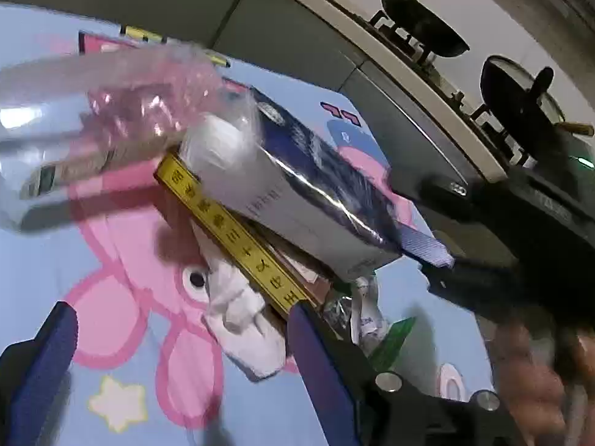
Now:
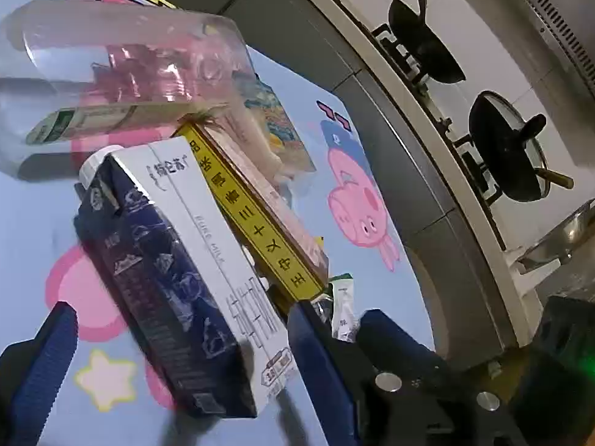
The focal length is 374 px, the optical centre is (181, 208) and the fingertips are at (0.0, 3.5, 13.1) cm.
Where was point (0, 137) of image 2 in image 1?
[0, 196]
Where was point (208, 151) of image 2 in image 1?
[191, 179]
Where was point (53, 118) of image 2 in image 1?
[37, 174]
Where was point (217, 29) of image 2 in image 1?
[190, 57]
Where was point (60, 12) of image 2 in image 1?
[29, 76]
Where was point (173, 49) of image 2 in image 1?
[154, 84]
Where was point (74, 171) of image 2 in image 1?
[73, 217]
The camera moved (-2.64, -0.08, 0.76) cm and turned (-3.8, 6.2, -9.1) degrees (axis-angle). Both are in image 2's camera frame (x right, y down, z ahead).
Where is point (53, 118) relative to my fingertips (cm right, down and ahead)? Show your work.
In image 1: (37, 174)
Lens distortion: small
With the camera's turn undone = (37, 174) rotated by (3.8, -6.2, 9.1) degrees = (-4, 119)
Parallax in x = -4 − 53 = -57 px
Pixels from centre = -4 − 181 = -185 px
Depth = (focal length × move right − pixels from centre × move ahead) ÷ parallax = (374 × (-2.64) − (-185) × 0.76) ÷ (-57) = (-987.36 − (-140.6)) ÷ (-57) = -846.76 ÷ (-57) = 14.9 cm
Right of the camera ≈ -5.4 cm
Down from the camera ≈ -3.8 cm
Offset = (right, down, depth) − fingertips = (-5.4, -3.8, 14.9) − (0.0, 3.5, 13.1) = (-5.4, -7.3, 1.8) cm
Between the fingers? no
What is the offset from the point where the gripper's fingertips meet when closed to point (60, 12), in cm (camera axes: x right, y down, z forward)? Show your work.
In image 1: (29, 76)
Lens distortion: significant, but it mostly cancels in the depth
With the camera's turn undone = (29, 76) rotated by (3.8, -6.2, 9.1) degrees = (2, 12)
Parallax in x = 2 − 60 = -58 px
Pixels from centre = 2 − 181 = -179 px
Depth = (focal length × move right − pixels from centre × move ahead) ÷ parallax = (374 × (-2.64) − (-179) × 0.76) ÷ (-58) = (-987.36 − (-136.04)) ÷ (-58) = -851.32 ÷ (-58) = 14.7 cm
Right of the camera ≈ -5.5 cm
Down from the camera ≈ -8.9 cm
Offset = (right, down, depth) − fingertips = (-5.5, -8.9, 14.7) − (0.0, 3.5, 13.1) = (-5.5, -12.4, 1.6) cm
Between the fingers? no
